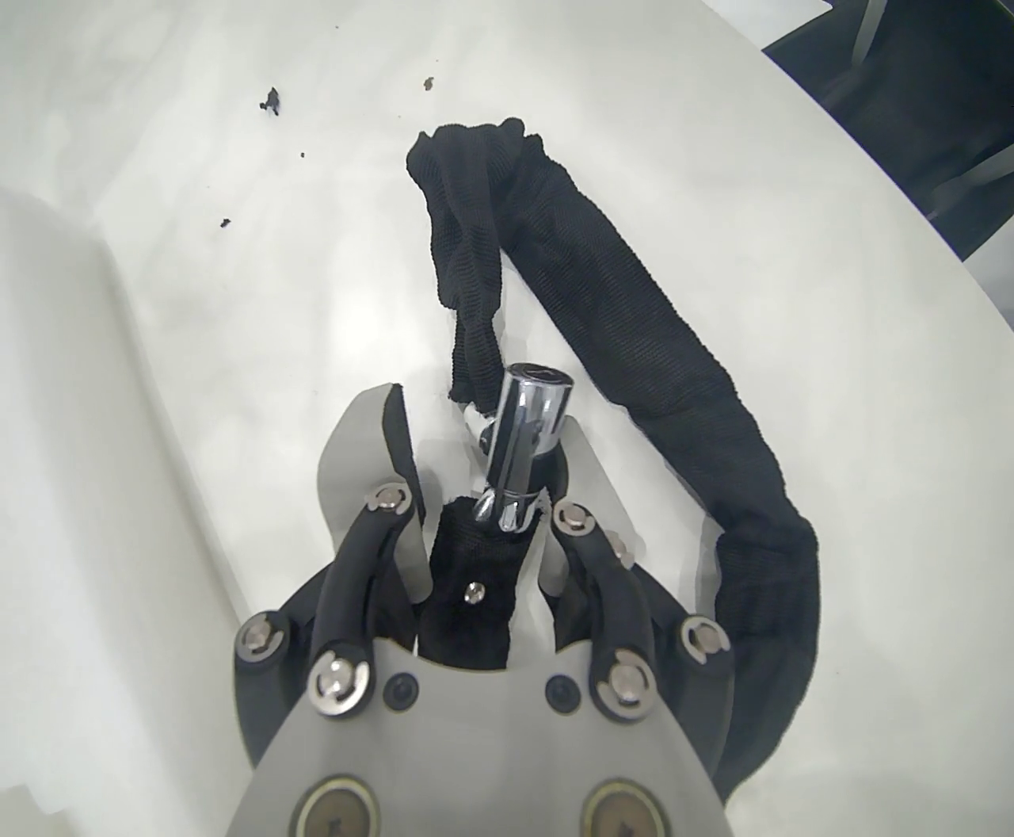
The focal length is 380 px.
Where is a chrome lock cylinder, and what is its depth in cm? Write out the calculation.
Location: (525, 433)
Endpoints: (498, 527), (543, 366)
Apparent size = √((543 − 498)² + (527 − 366)²) = 167 px
Actual size ≈ 4.7 cm
Distance from the camera = focal length × actual size ÷ apparent size = 380 × 4.7 ÷ 167 = 10.7 cm
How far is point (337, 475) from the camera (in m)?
0.099
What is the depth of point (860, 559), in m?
0.122
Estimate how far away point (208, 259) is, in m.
0.161
